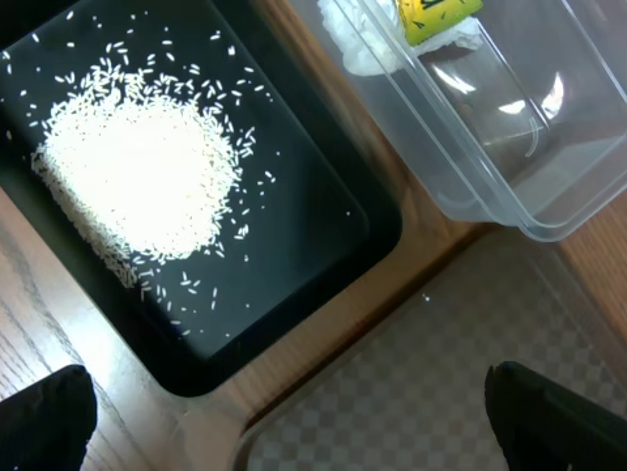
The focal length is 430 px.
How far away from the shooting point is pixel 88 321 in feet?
0.915

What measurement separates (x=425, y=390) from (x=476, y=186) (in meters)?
0.162

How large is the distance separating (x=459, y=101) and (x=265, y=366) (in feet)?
0.800

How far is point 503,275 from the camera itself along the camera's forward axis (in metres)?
0.336

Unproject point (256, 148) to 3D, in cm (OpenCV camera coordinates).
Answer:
(-4.1, -6.2, 29.9)

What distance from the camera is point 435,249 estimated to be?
1.077 feet

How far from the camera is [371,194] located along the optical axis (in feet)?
1.007

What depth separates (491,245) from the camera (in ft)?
1.096

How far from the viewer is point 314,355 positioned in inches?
12.19

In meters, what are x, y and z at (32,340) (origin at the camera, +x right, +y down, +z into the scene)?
(-0.189, 0.071, 0.272)

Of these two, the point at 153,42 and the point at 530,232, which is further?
the point at 153,42

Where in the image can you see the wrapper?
(430,13)

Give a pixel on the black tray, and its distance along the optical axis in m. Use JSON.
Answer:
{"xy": [193, 353], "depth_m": 0.289}

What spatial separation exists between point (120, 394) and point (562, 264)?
34.6cm

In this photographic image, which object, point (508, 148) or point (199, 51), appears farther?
point (508, 148)

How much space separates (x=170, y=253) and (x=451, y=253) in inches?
8.20

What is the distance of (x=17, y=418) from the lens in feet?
0.219

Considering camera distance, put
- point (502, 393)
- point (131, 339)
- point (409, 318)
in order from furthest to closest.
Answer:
point (409, 318) > point (131, 339) > point (502, 393)

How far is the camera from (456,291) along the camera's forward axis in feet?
1.077
